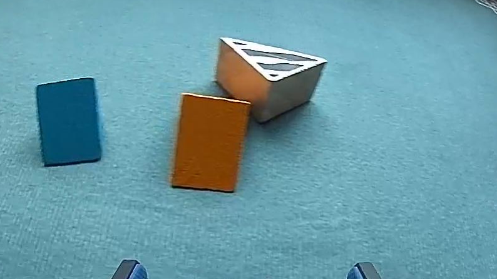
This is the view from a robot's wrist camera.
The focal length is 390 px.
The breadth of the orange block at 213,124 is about 3 cm.
